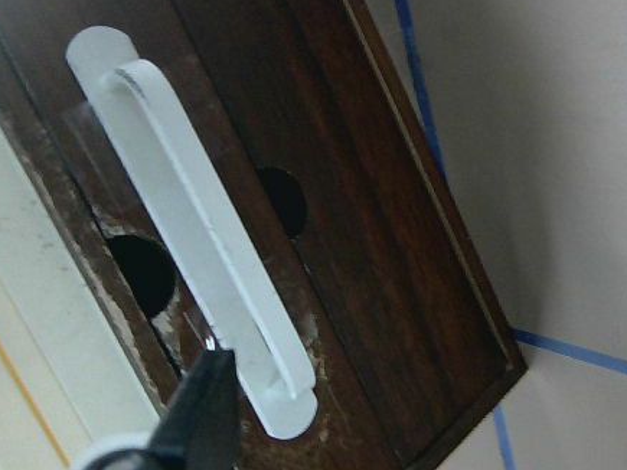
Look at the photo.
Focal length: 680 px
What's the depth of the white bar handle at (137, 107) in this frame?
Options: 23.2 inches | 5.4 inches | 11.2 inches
11.2 inches

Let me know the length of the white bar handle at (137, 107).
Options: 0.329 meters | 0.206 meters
0.206 meters

